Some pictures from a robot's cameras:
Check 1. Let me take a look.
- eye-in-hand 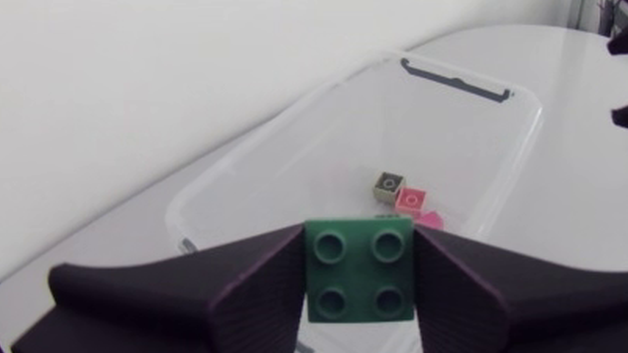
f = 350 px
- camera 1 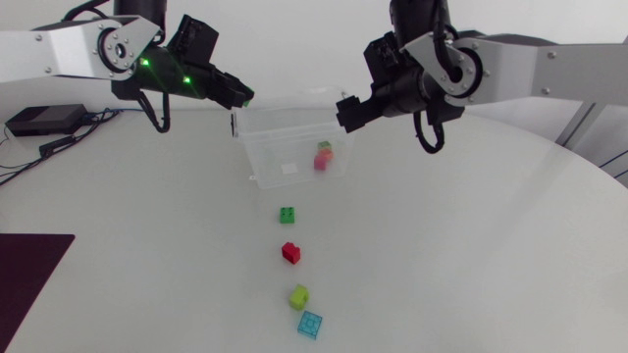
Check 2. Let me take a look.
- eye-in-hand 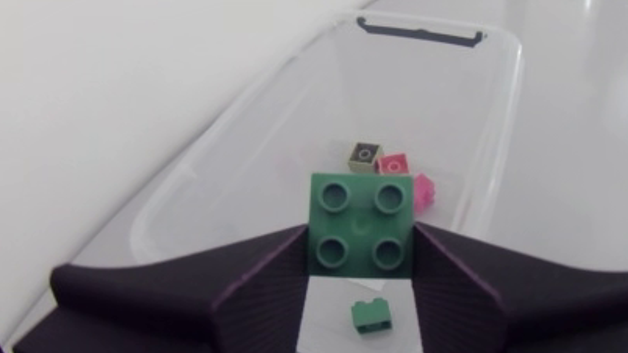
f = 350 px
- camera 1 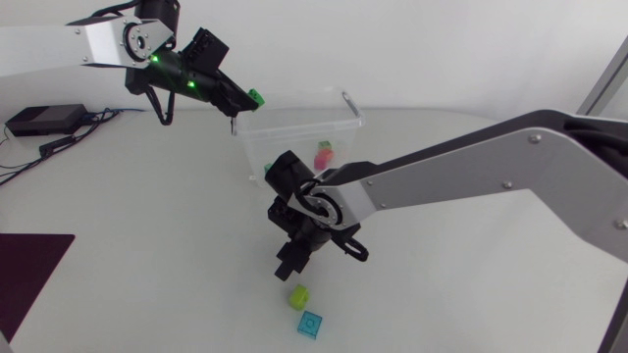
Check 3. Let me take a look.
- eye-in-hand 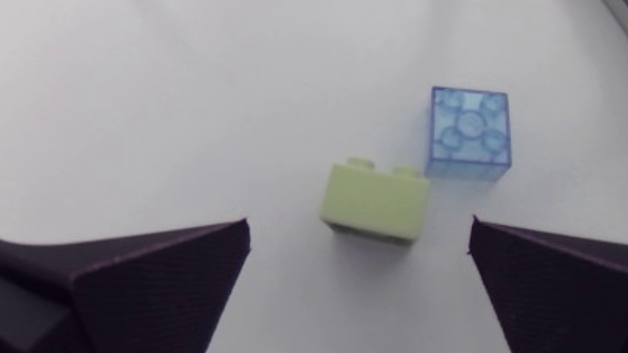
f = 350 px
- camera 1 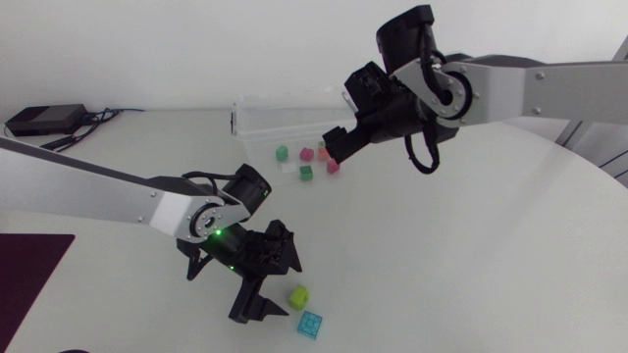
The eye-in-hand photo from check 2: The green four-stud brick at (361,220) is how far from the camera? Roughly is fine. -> Approx. 99 mm
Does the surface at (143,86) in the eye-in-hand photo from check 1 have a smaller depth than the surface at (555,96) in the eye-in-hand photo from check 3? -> No
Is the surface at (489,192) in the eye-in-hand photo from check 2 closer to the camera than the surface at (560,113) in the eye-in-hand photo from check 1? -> Yes
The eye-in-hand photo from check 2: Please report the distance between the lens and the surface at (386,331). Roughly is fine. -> Approx. 295 mm
